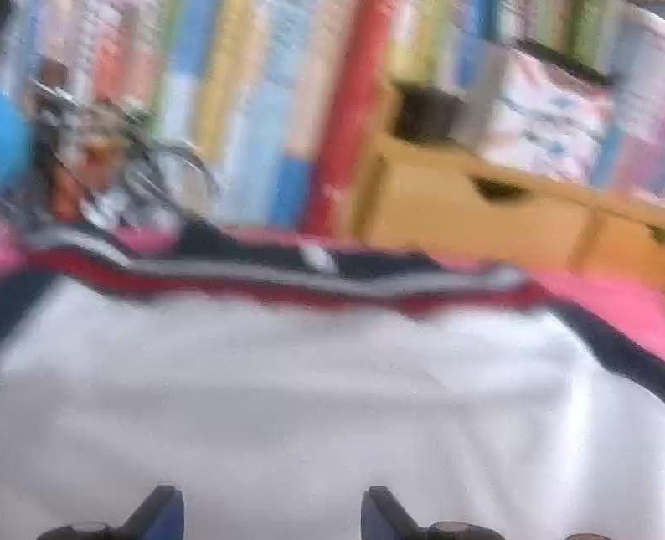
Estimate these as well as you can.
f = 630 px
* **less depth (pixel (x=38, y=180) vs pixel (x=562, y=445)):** Pixel (x=562, y=445).
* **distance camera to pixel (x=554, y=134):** 502 mm.
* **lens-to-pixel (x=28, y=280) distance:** 265 mm.
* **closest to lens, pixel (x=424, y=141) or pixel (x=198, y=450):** Pixel (x=198, y=450).
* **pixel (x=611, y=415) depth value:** 319 mm.
